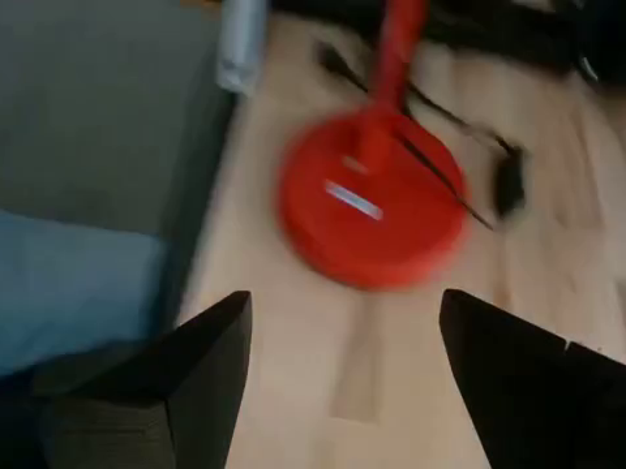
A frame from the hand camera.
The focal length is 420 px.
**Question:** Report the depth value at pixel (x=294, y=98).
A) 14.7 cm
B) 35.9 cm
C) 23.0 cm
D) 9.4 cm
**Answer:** B

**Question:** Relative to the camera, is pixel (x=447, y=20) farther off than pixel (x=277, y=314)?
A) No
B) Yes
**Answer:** B

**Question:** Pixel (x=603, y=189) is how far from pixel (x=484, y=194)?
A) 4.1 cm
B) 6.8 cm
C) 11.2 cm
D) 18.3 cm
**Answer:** C

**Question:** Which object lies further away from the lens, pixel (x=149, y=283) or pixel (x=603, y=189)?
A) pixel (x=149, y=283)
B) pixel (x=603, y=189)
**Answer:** B

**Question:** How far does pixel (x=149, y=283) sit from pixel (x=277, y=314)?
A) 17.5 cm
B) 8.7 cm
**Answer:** B

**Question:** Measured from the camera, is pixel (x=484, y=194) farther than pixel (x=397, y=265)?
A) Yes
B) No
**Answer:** A

